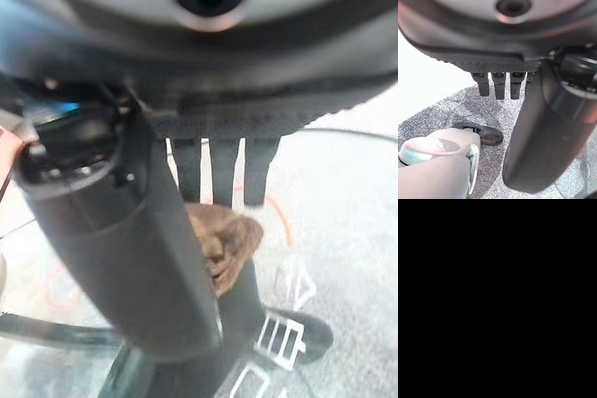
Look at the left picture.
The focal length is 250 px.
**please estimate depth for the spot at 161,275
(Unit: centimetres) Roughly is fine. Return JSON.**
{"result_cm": 6}

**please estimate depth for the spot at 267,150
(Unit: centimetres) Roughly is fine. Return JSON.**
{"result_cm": 10}

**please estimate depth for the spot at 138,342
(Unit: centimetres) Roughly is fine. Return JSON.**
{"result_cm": 7}

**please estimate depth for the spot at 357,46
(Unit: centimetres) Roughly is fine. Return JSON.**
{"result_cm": 5}

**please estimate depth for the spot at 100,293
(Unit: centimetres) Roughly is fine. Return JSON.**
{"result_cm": 6}

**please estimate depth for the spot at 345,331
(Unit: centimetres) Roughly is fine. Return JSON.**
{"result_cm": 41}

